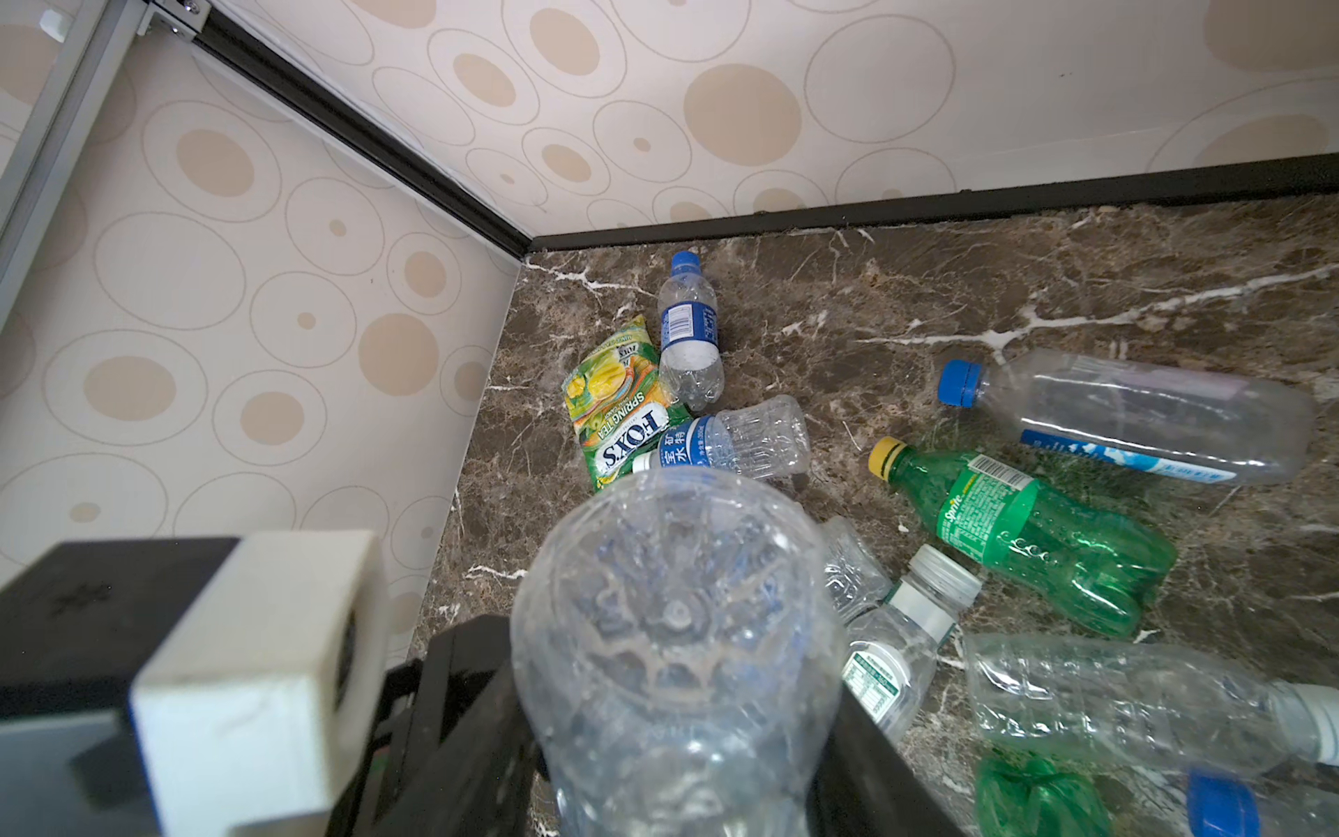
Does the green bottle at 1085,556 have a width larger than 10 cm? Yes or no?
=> No.
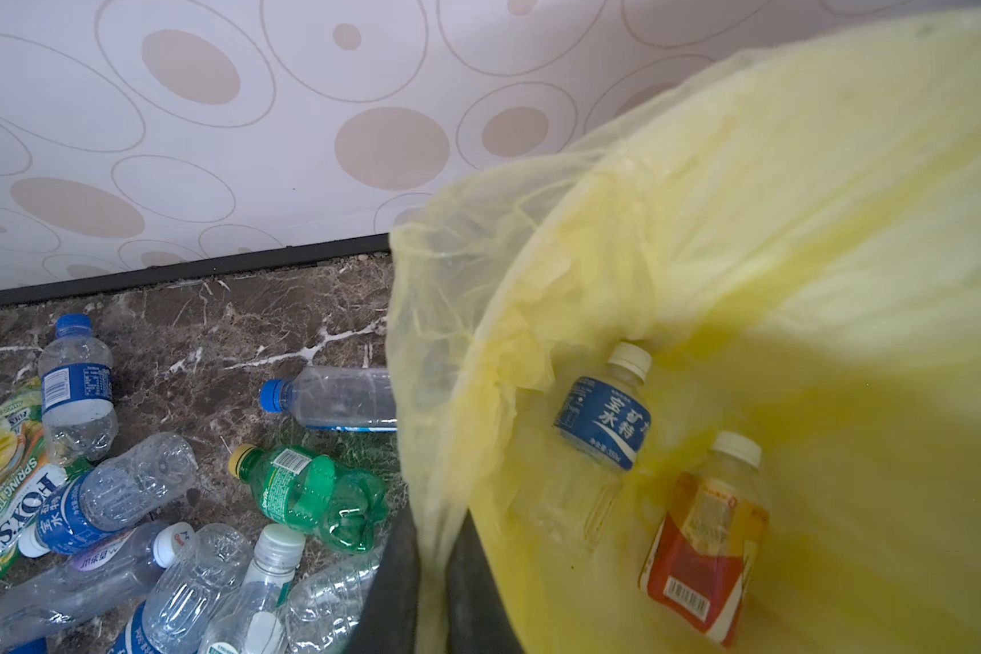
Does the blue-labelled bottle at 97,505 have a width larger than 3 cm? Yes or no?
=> Yes.
